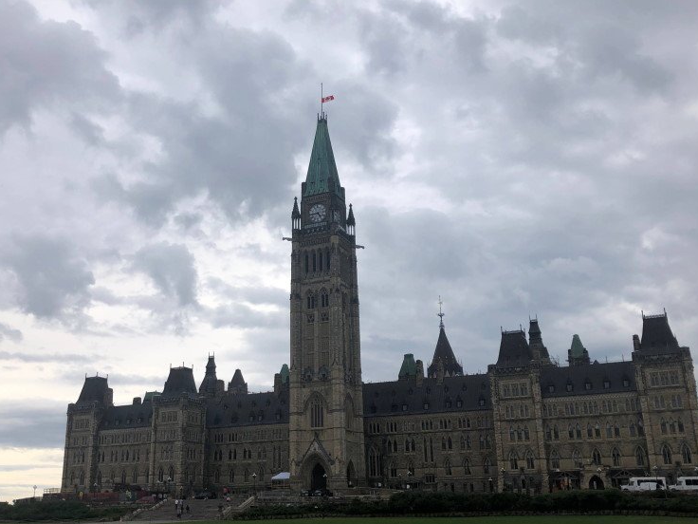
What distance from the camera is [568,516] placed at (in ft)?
200

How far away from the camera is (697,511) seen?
57416 millimetres

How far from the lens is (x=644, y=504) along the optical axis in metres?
61.6

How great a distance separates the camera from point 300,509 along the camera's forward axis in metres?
77.2

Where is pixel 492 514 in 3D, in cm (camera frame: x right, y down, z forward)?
(1257, 2225, 6660)

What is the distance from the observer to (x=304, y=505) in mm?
79099

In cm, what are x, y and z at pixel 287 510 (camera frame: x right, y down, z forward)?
(-636, 2570, 7753)

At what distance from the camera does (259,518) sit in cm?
7636

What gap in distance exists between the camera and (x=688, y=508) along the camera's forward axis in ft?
190

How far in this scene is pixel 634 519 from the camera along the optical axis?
55.6 m

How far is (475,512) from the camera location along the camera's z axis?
67544 millimetres
